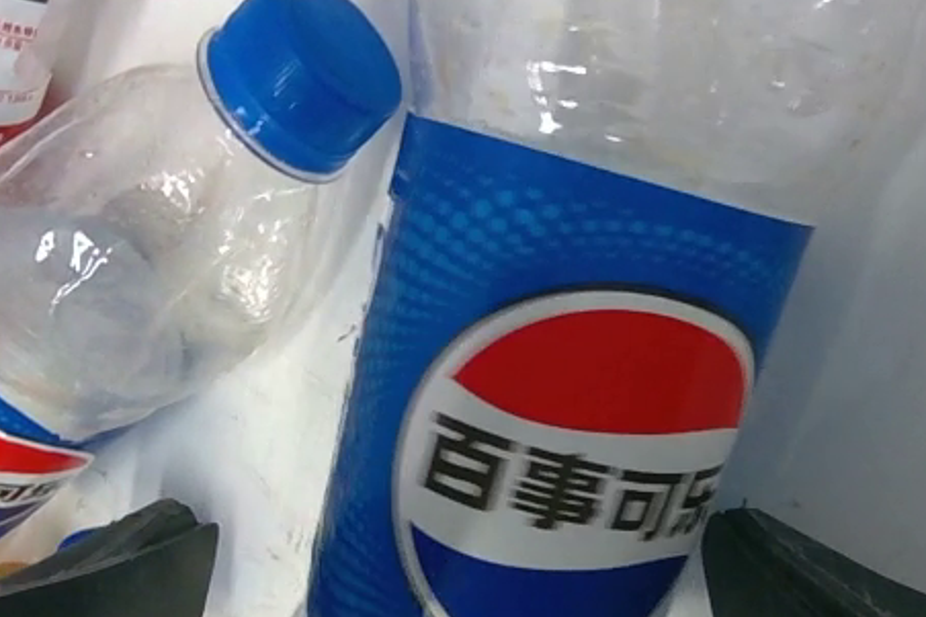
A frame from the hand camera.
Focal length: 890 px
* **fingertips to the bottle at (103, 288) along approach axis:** 1.8 inches
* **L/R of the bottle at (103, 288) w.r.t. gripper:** left
